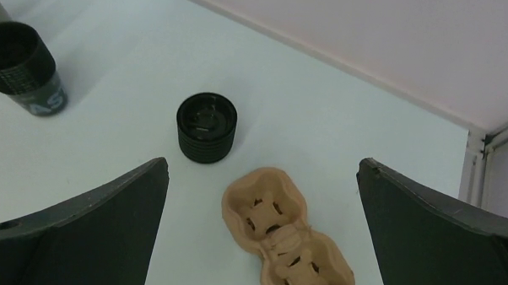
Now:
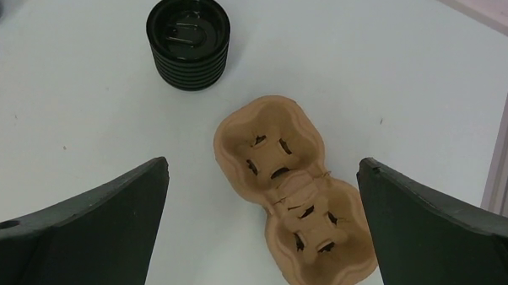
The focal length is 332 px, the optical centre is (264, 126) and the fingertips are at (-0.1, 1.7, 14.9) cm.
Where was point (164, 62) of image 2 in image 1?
[187, 141]
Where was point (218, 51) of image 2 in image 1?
[227, 133]
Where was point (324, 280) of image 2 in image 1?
out of view
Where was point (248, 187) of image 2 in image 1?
[247, 237]
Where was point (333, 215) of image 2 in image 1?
[316, 264]
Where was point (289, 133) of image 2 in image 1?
[280, 197]
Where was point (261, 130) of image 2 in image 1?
[258, 194]
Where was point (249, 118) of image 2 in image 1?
[250, 184]
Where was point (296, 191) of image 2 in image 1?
[284, 239]
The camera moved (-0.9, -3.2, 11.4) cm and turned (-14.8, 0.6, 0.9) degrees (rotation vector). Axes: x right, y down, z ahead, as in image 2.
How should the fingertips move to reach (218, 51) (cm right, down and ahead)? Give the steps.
In image 1: (227, 133)
Lens distortion: small
With the camera's turn undone = (227, 133) rotated by (14.8, -0.6, -0.9) degrees = (222, 46)
Parallax in y = 46 − 51 = -5 px, too small to triangulate
Estimated depth ≈ 35.6 cm
Right of the camera ≈ -5.0 cm
Down from the camera ≈ -8.2 cm
Offset = (right, down, depth) − fingertips = (-5.0, -8.2, 35.6) − (-0.1, 1.7, 14.9) = (-4.9, -9.9, 20.7) cm
Between the fingers? no
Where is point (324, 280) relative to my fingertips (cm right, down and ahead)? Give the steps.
In image 1: out of view, so can't triangulate
Estimated depth ≈ 32.5 cm
Right of the camera = (x − centre x) × depth ÷ focal length = (324 − 264) × 32.5 ÷ 332 = 5.9 cm
Down from the camera = (y − centre y) × depth ÷ focal length = (280 − 126) × 32.5 ÷ 332 = 15.1 cm
Offset = (right, down, depth) − fingertips = (5.9, 15.1, 32.5) − (-0.1, 1.7, 14.9) = (6.0, 13.4, 17.6) cm
Between the fingers? no
